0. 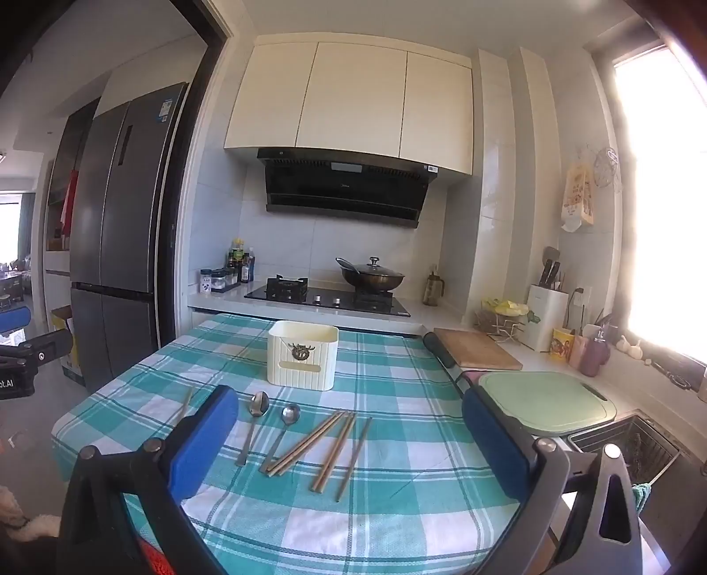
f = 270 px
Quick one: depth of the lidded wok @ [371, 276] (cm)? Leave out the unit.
123.0
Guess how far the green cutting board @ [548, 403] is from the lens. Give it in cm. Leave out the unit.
46.2
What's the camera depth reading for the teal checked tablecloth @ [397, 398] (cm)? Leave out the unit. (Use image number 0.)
62.3
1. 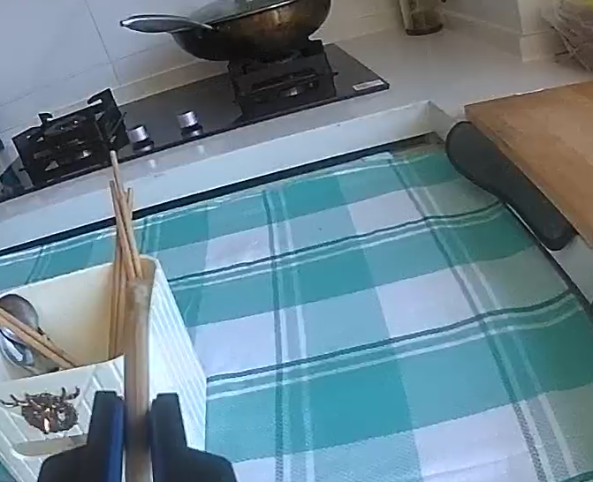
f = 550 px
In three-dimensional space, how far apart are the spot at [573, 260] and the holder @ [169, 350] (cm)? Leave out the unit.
34.0
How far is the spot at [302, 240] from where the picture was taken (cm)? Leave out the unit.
62.4
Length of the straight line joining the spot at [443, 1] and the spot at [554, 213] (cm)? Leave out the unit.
82.0
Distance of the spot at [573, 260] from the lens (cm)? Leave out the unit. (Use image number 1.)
42.2
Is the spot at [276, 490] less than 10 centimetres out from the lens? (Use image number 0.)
no
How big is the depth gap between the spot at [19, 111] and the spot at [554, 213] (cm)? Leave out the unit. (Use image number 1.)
78.9
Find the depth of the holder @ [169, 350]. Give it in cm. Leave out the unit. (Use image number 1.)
35.9
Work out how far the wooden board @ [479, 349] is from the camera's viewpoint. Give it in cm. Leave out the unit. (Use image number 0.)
78.7
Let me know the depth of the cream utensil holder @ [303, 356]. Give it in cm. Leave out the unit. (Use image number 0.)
59.5
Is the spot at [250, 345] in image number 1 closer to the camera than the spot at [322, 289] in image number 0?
yes
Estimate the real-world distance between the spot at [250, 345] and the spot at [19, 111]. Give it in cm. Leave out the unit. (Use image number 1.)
108.1
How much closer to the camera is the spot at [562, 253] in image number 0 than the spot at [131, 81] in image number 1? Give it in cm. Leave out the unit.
36.2
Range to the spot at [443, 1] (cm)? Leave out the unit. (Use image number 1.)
109.0
